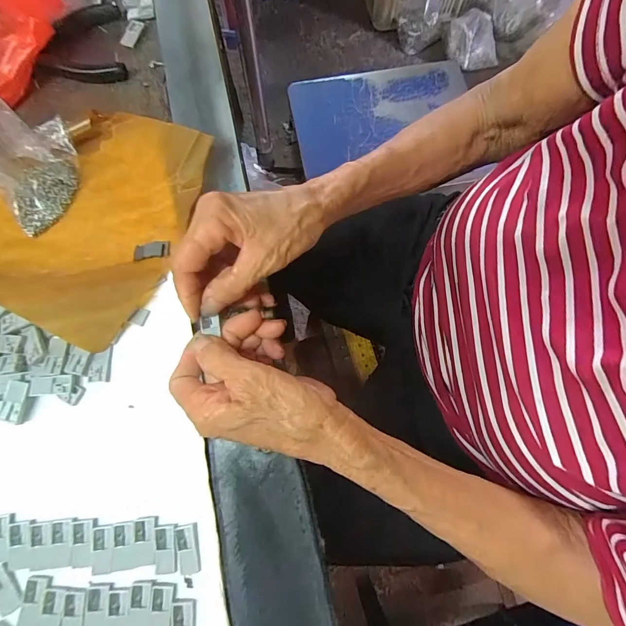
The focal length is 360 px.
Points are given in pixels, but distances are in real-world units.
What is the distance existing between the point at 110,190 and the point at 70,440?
0.663ft

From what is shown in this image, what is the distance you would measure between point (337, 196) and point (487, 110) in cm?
15.9

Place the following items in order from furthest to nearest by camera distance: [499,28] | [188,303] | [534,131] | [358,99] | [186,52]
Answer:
[499,28] > [358,99] > [186,52] > [534,131] > [188,303]

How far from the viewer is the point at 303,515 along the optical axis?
0.740 feet

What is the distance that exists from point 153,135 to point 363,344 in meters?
0.321

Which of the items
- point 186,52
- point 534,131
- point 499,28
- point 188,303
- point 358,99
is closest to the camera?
point 188,303

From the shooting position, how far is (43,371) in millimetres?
252

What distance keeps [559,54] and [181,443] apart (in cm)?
34.5

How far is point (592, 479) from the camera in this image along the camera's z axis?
0.657 ft

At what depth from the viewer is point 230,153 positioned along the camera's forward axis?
0.310 m

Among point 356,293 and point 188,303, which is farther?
point 356,293

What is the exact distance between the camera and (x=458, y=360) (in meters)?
0.271

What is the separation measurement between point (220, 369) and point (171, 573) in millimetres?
141

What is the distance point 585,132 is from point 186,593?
0.364 meters

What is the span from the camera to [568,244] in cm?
21.0

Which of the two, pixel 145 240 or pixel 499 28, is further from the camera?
pixel 499 28

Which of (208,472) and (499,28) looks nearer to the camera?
(208,472)

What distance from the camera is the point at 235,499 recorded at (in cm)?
23.0

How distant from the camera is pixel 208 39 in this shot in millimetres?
351

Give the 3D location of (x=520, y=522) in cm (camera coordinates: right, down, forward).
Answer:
(12.3, 12.5, 21.2)

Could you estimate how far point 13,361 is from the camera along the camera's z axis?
255mm

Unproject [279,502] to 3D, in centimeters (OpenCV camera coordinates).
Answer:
(-2.1, 12.1, 22.8)

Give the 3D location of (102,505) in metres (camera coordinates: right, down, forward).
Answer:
(-0.140, 0.128, 0.238)
